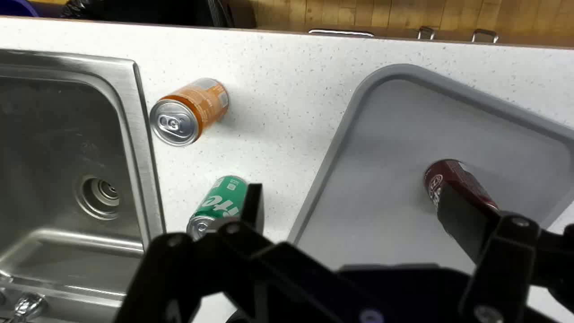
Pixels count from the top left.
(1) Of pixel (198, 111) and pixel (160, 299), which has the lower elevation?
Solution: Pixel (198, 111).
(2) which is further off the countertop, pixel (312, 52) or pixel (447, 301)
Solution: Pixel (447, 301).
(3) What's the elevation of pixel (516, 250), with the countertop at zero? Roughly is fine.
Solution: 33 cm.
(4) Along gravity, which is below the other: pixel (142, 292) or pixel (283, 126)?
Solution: Pixel (283, 126).
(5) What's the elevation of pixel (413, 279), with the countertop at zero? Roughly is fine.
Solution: 34 cm.
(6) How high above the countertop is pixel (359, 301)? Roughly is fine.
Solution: 36 cm.
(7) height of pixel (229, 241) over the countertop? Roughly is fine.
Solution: 33 cm.
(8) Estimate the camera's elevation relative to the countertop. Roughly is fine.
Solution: 41 cm.
